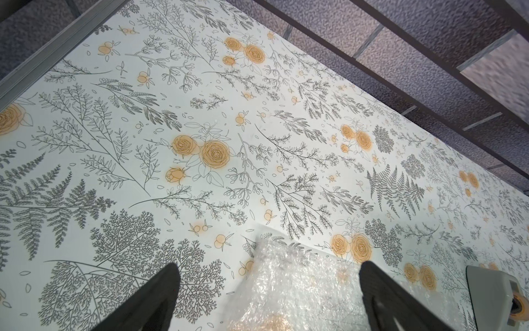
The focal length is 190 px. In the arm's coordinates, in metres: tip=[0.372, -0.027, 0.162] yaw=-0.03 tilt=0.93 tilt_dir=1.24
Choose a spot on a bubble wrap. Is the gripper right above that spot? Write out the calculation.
Bubble wrap: pixel (300, 291)
Going straight down, the gripper lands at: (222, 258)
Offset right in the picture ≈ 0.100 m
Offset up in the picture ≈ -0.037 m
Picture right, in the arm's axes = (cos(yaw), sin(yaw)) = (cos(-0.03), sin(-0.03)) = (1.000, -0.030)
Picture up, in the arm's axes = (-sin(yaw), cos(yaw)) = (0.030, 1.000)
Move = offset right × picture right + offset up × picture up = 0.100 × (1.000, -0.030) + (-0.037) × (0.030, 1.000) = (0.099, -0.040) m
Target = tip + move = (0.372, -0.027) + (0.099, -0.040) = (0.471, -0.067) m
Length of the move = √(0.099² + (-0.040)²) = 0.107 m
Lined up (within 0.02 m)? 0.107 ≥ 0.02, so no
